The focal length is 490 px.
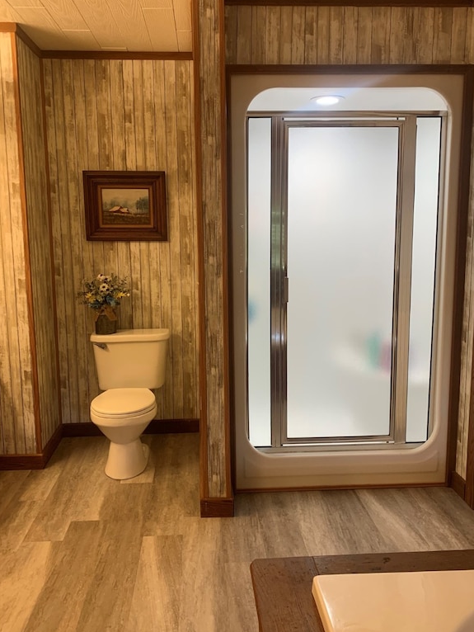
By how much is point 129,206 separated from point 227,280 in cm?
122

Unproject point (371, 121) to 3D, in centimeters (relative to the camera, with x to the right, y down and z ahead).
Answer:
(77, -111, 277)

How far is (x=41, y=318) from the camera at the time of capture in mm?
3059

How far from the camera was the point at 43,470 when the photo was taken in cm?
300

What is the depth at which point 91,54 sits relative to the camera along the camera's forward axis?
3.06 m

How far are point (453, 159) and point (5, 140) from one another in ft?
8.01

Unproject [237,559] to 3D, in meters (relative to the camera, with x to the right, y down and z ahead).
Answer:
(0.00, 1.09, 2.20)

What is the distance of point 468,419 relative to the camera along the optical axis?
8.59 ft

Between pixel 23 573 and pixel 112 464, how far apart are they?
0.86 metres

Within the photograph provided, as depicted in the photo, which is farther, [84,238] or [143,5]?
[84,238]

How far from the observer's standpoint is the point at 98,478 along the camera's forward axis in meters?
2.90

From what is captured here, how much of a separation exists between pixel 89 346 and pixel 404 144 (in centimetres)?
240

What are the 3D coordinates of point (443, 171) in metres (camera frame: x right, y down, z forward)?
(1.09, -0.76, 2.56)

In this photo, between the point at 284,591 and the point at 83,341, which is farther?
the point at 83,341

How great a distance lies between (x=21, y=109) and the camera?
273 cm

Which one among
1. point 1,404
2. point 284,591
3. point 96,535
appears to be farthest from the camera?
point 1,404

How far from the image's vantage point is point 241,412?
262 cm

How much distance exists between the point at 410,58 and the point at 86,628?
290 centimetres

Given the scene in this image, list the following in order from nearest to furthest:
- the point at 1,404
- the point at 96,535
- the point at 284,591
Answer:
the point at 284,591 → the point at 96,535 → the point at 1,404

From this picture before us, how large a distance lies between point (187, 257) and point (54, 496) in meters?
1.68

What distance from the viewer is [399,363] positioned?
298cm

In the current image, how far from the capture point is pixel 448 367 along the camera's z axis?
2.69m
